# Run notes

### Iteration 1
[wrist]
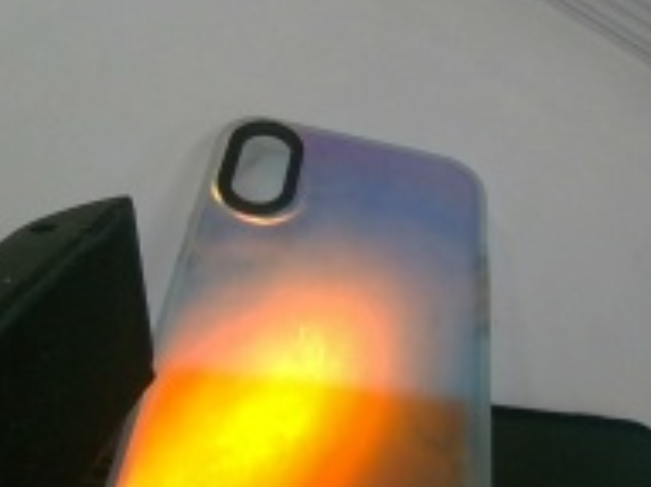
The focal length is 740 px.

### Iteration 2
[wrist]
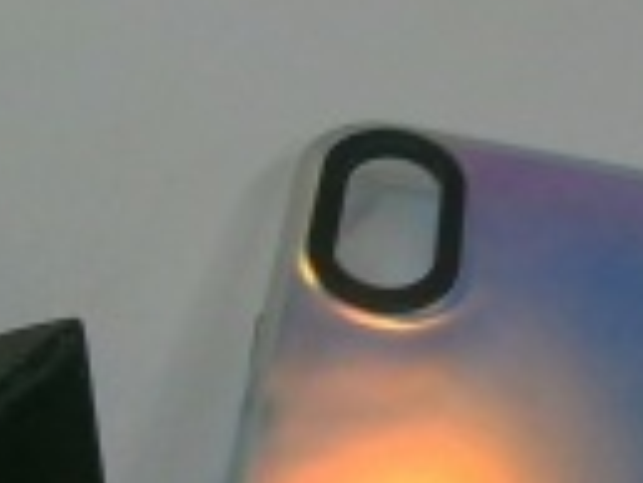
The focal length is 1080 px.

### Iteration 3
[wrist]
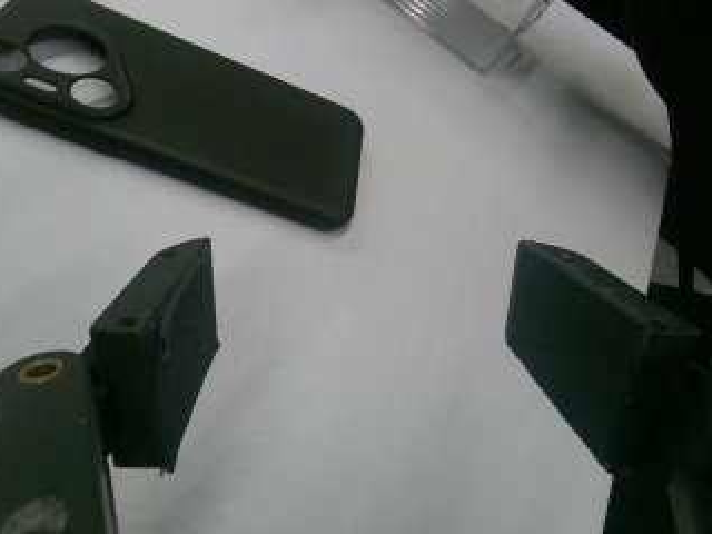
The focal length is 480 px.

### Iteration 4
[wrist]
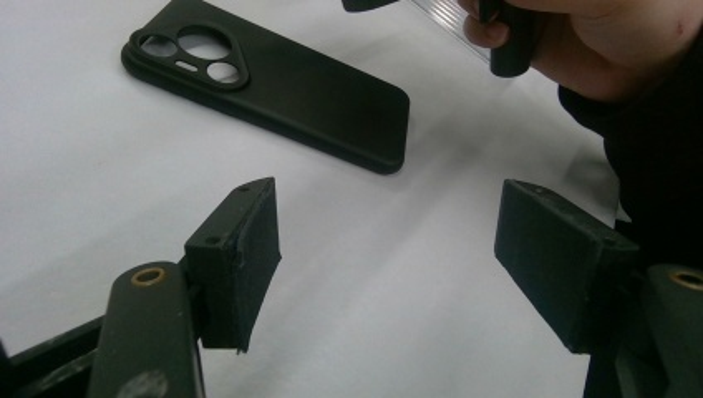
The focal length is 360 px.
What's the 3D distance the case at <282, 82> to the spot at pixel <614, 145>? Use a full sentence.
The distance separating the case at <282, 82> and the spot at pixel <614, 145> is roughly 22.5cm.
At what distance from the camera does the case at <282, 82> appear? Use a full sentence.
The camera is separated from the case at <282, 82> by 21.2cm.
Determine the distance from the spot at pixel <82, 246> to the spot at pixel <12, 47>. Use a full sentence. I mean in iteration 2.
Going straight from the spot at pixel <82, 246> to the spot at pixel <12, 47> covers 3.6cm.
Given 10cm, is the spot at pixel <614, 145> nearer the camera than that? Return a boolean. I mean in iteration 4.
false
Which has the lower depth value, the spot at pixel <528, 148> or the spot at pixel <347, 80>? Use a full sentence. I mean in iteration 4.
Depth-wise, of the spot at pixel <528, 148> and the spot at pixel <347, 80>, the nearer is the spot at pixel <347, 80>.
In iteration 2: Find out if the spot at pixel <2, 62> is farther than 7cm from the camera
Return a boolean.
true
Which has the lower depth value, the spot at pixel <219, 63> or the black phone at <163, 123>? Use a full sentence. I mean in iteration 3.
Weighing the spot at pixel <219, 63> against the black phone at <163, 123> for camera distance, the nearer is the black phone at <163, 123>.
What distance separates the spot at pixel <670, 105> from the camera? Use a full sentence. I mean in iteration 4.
The distance from the camera to the spot at pixel <670, 105> is 20.0cm.
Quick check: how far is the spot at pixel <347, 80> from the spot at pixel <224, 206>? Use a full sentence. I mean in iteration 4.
The vector from the spot at pixel <347, 80> to the spot at pixel <224, 206> has a length of 17.3cm.
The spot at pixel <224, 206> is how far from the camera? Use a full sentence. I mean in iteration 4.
The distance from the camera to the spot at pixel <224, 206> is 8.6cm.
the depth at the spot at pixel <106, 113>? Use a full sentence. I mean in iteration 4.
The scene depth at the spot at pixel <106, 113> is 17.1cm.
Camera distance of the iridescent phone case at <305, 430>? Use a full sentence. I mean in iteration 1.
As far as I can tell, the iridescent phone case at <305, 430> is 15.9cm from the camera.
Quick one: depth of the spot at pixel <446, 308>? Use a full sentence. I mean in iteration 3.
Seen from the camera, the spot at pixel <446, 308> lies at a depth of 21.4cm.
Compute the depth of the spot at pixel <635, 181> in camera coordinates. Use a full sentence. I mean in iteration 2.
The distance from the camera to the spot at pixel <635, 181> is 14.8cm.
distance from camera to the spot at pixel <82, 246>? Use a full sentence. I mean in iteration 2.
The spot at pixel <82, 246> lies at roughly 15.0cm from the camera.
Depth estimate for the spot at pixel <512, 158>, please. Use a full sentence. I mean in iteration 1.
The spot at pixel <512, 158> lies at roughly 22.3cm from the camera.
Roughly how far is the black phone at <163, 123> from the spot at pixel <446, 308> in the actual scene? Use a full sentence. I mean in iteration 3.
The real-world distance between the black phone at <163, 123> and the spot at pixel <446, 308> is approximately 14.1cm.
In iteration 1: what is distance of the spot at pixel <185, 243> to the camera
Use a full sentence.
The scene depth at the spot at pixel <185, 243> is 17.8cm.
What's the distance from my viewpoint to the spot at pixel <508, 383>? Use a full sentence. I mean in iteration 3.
The estimated depth of the spot at pixel <508, 383> from the camera is 20.7cm.
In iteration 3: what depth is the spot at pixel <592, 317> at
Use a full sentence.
The spot at pixel <592, 317> has a depth from the camera of 8.5cm.
